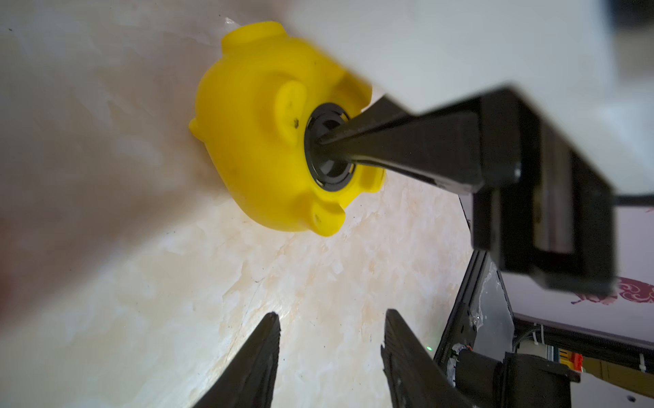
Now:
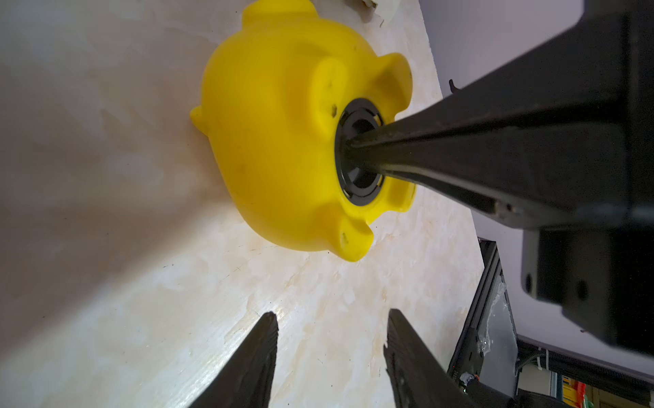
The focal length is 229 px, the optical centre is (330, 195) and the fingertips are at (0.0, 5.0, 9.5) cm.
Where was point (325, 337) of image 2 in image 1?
[316, 302]
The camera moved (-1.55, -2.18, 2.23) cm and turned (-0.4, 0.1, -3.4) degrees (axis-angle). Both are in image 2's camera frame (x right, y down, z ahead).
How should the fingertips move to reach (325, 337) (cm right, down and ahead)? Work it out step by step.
Match in image 1: (316, 302)
Lens distortion: small
With the camera's turn undone = (316, 302) rotated by (0.4, -0.1, 3.4) degrees = (309, 299)
Shift in y = 299 − 337 = -38 px
Pixels from centre = 299 − 195 = 104 px
Depth = (focal length × move down − pixels from centre × move ahead) ÷ shift = (229 × (-2.18) − 104 × 2.23) ÷ (-38) = (-499.22 − 231.92) ÷ (-38) = -731.14 ÷ (-38) = 19.2 cm
Right of the camera ≈ -0.4 cm
Down from the camera ≈ 11.1 cm
From the fingertips = (right, down, depth) − fingertips = (-0.4, 11.1, 19.2) − (0.0, 5.0, 9.5) = (-0.4, 6.1, 9.7) cm
If I closed now, would that point be between the fingertips? no
